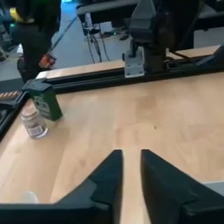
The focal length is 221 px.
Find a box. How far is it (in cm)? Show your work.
Pixel: (46, 102)
Endpoints: (32, 80), (59, 118)
Size in pixels = √((59 - 32)² + (118 - 80)²) = 47 px
Actual size ≈ 10.5 cm
Depth = focal length · actual size / size in pixels = 221 · 10.5 / 47 = 49.4 cm
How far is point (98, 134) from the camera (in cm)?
43.9
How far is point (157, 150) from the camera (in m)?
0.376
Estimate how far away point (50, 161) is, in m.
0.400
